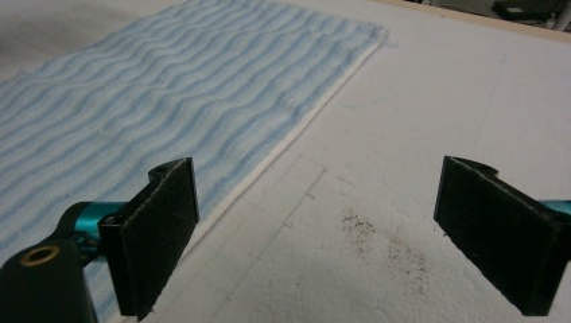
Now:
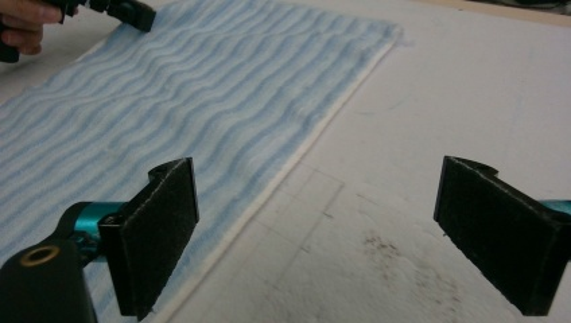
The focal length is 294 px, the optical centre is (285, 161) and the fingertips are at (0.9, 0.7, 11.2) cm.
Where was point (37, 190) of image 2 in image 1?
[30, 167]
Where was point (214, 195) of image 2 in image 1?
[204, 175]
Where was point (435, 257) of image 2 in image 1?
[407, 234]
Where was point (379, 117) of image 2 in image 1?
[362, 110]
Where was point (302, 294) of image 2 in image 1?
[283, 264]
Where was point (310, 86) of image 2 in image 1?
[300, 80]
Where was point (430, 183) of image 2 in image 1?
[406, 170]
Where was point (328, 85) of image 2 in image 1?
[317, 80]
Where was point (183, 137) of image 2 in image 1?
[176, 122]
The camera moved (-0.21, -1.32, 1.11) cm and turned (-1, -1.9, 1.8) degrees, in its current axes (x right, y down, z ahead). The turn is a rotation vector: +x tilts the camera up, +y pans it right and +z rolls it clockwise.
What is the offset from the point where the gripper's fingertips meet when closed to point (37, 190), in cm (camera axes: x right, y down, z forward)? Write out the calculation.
Match in image 1: (30, 167)
Lens distortion: small
With the camera's turn undone = (30, 167) rotated by (1, 1.9, -1.8) degrees = (47, 169)
Parallax in y = 169 - 190 = -21 px
Pixels from centre = 169 - 161 = 8 px
Depth = (focal length * move down - pixels from centre * move ahead) / parallax = (294 * (-1.32) - 8 * 1.11) / (-21) = (-388.08 - 8.88) / (-21) = -396.96 / (-21) = 18.9 cm
Right of the camera ≈ -16.1 cm
Down from the camera ≈ 1.9 cm
From the fingertips = (right, down, depth) - fingertips = (-16.1, 1.9, 18.9) - (0.9, 0.7, 11.2) = (-17.0, 1.2, 7.7) cm
Would closing now pinch that exact spot? no
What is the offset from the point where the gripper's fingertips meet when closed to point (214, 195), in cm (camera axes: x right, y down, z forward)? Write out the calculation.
Match in image 1: (204, 175)
Lens distortion: small
With the camera's turn undone = (204, 175) rotated by (1, 1.9, -1.8) degrees = (215, 172)
Parallax in y = 172 - 195 = -23 px
Pixels from centre = 172 - 161 = 11 px
Depth = (focal length * move down - pixels from centre * move ahead) / parallax = (294 * (-1.32) - 11 * 1.11) / (-23) = (-388.08 - 12.21) / (-23) = -400.29 / (-23) = 17.4 cm
Right of the camera = (x - centre x) * depth / focal length = (214 - 285) * 17.4 / 294 = -4.2 cm
Down from the camera = (y - centre y) * depth / focal length = (195 - 161) * 17.4 / 294 = 2.0 cm
From the fingertips = (right, down, depth) - fingertips = (-4.2, 2.0, 17.4) - (0.9, 0.7, 11.2) = (-5.1, 1.3, 6.2) cm
Would closing now pinch that exact spot? no
